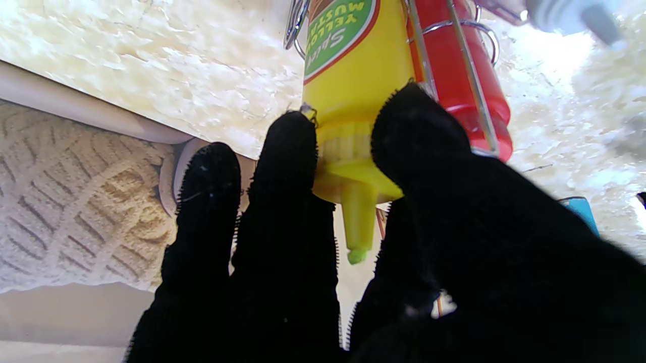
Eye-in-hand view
more remote of the yellow plastic mustard bottle seen at 354,75 and the surface at 80,79: The surface at 80,79
line length the yellow plastic mustard bottle seen at 354,75 to the surface at 79,283: 26.7 cm
line length the surface at 462,107 to the surface at 255,123: 25.6 cm
the surface at 102,29 depth: 23.7 cm
the surface at 462,107 depth: 12.4 cm
the surface at 255,123 depth from viewpoint: 33.8 cm
